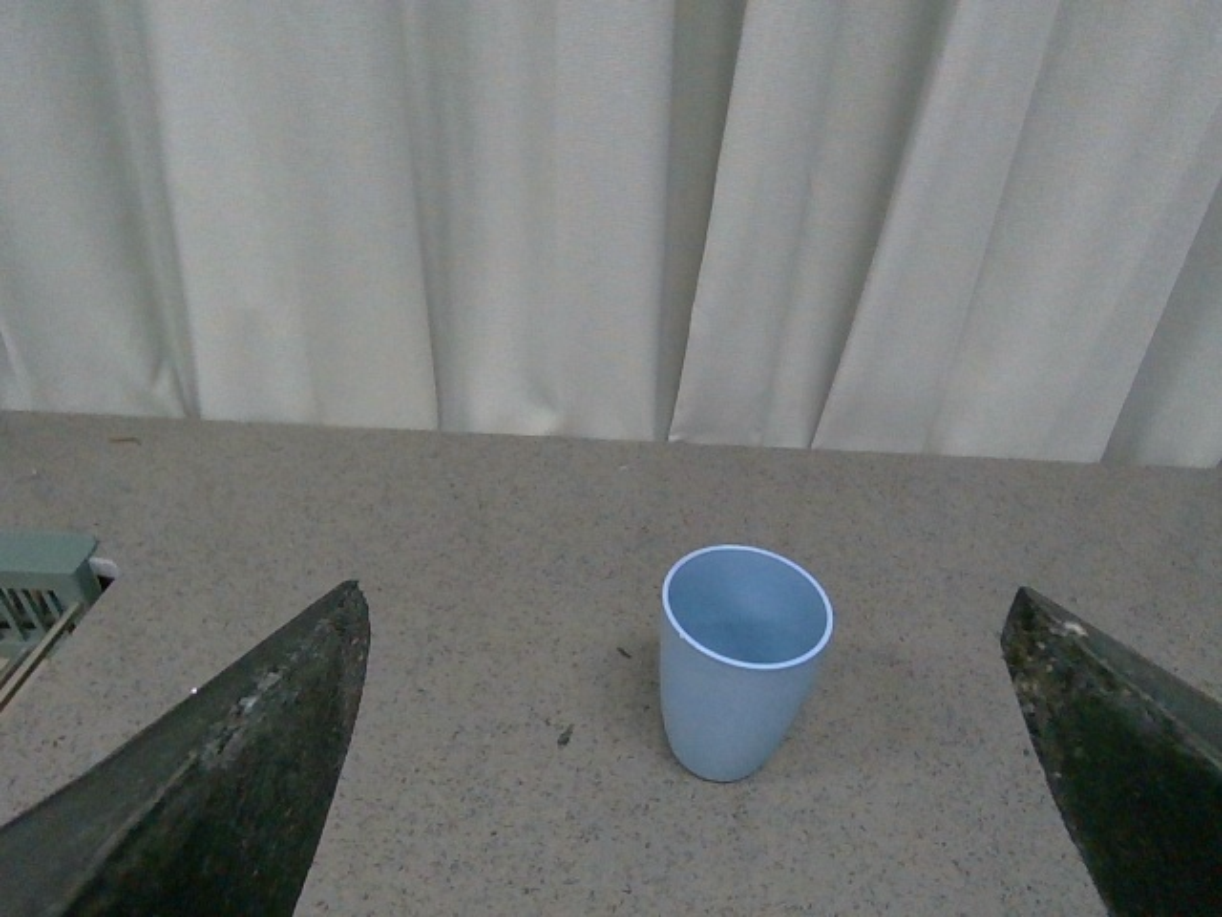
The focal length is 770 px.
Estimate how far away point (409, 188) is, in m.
0.55
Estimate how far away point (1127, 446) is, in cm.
69.2
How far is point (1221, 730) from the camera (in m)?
0.07
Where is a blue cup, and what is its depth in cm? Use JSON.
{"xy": [745, 612], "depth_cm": 39.9}
